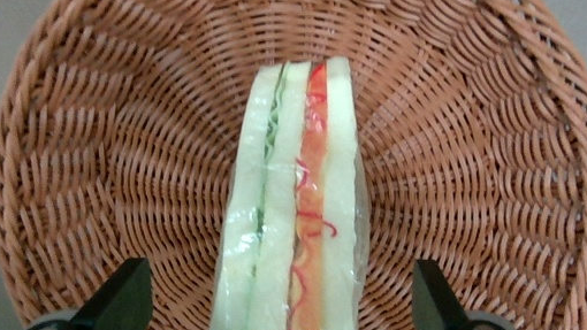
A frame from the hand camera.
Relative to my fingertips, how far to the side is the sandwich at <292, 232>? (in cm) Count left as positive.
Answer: -0.3
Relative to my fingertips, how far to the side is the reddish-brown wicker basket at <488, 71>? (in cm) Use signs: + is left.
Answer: -9.5
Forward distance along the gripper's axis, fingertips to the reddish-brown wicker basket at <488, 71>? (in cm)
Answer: 6.4
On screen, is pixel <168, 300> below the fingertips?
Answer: yes
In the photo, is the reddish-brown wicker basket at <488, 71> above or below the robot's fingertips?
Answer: above
